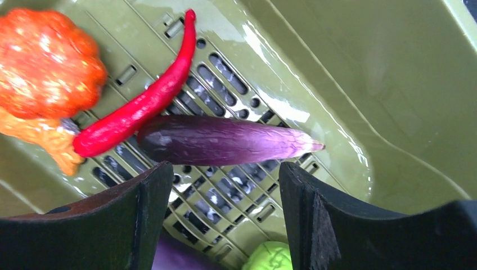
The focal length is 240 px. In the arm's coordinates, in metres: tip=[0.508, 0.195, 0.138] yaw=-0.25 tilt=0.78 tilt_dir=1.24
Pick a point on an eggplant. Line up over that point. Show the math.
Eggplant: at (225, 140)
Spot straight below the gripper: (222, 152)
Gap right in the image ≈ 0.002 m
Gap up in the image ≈ 0.010 m
Image right, in the arm's axes = (cos(yaw), sin(yaw)) = (cos(-0.25), sin(-0.25)) = (0.969, -0.247)
Image up, in the arm's axes = (-sin(yaw), cos(yaw)) = (0.247, 0.969)
Move = gap right × image right + gap up × image up = 0.002 × (0.969, -0.247) + 0.010 × (0.247, 0.969) = (0.004, 0.009) m
Target = tip + move = (0.508, 0.195) + (0.004, 0.009) = (0.512, 0.204) m
Length of the move = √(0.004² + 0.009²) = 0.010 m
Already lined up (within 0.02 m)? 0.010 < 0.02, so yes
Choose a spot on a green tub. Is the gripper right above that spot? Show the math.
Green tub: at (393, 84)
Spot straight below the gripper: (222, 152)
Gap right in the image ≈ 0.109 m
Gap up in the image ≈ 0.051 m
Image right, in the arm's axes = (cos(yaw), sin(yaw)) = (cos(-0.25), sin(-0.25)) = (0.969, -0.247)
Image up, in the arm's axes = (-sin(yaw), cos(yaw)) = (0.247, 0.969)
Move = gap right × image right + gap up × image up = 0.109 × (0.969, -0.247) + 0.051 × (0.247, 0.969) = (0.118, 0.022) m
Target = tip + move = (0.508, 0.195) + (0.118, 0.022) = (0.626, 0.217) m
Length of the move = √(0.118² + 0.022²) = 0.120 m
Lined up (within 0.02 m)? 0.120 ≥ 0.02, so no
